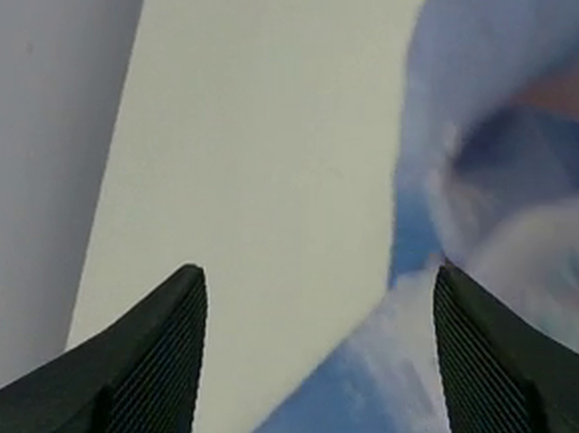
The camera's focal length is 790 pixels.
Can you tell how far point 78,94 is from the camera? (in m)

Approximately 0.543 metres.

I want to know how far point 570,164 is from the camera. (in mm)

Approximately 270 millimetres.

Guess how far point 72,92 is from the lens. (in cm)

Approximately 54.1 centimetres.

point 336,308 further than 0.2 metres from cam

Yes.

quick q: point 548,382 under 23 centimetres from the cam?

Yes.

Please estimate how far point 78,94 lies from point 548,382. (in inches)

Approximately 19.5 inches.

